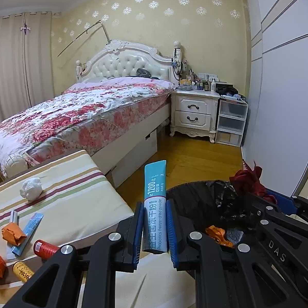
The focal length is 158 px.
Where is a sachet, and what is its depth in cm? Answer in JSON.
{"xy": [154, 207], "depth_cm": 11.2}
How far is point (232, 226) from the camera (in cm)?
33.4
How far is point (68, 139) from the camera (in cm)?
60.7
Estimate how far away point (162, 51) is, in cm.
169.4
